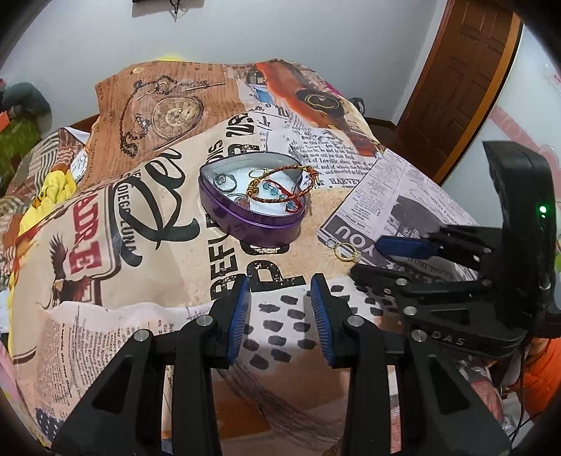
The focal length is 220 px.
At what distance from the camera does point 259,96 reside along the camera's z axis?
492 millimetres

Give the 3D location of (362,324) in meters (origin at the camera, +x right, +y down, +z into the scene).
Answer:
(0.032, 0.039, 0.073)

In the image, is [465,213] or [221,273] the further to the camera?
[465,213]

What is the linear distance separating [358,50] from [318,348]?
6.037ft

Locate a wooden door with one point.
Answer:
[466,81]

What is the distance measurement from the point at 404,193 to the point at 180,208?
0.282 metres

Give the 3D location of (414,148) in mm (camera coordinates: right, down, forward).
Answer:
(1291, -747, 1690)

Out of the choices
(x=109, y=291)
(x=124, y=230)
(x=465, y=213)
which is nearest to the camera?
(x=109, y=291)

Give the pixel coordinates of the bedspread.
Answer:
(147, 246)

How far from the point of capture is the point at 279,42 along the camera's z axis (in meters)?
1.004

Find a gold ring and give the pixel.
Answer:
(347, 252)

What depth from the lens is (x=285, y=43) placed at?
1.022 metres

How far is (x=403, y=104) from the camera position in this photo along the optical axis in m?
1.661

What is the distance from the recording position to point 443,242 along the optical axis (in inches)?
5.62

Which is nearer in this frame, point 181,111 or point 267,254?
point 267,254

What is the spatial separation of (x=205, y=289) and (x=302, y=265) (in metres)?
0.077

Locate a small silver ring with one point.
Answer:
(330, 242)

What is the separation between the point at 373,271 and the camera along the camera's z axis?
147mm

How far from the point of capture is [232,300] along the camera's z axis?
0.096 meters

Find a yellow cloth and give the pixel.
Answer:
(53, 189)

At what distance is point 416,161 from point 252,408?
2.193m

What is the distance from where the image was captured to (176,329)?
11.5cm

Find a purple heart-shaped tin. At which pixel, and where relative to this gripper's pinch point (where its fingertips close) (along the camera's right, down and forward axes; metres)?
(224, 207), offset (-0.044, -0.049, 0.035)
